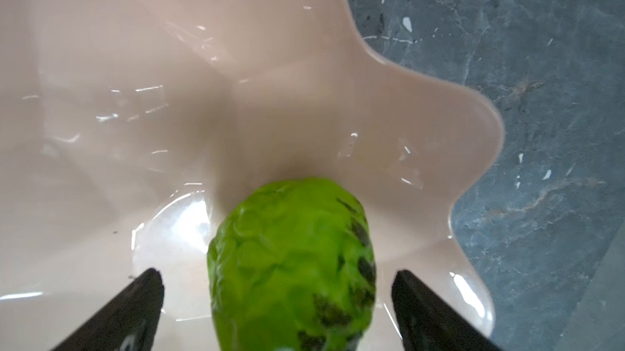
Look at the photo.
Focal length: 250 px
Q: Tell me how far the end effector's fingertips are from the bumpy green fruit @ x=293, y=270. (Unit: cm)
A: About 2.5 centimeters straight-line.
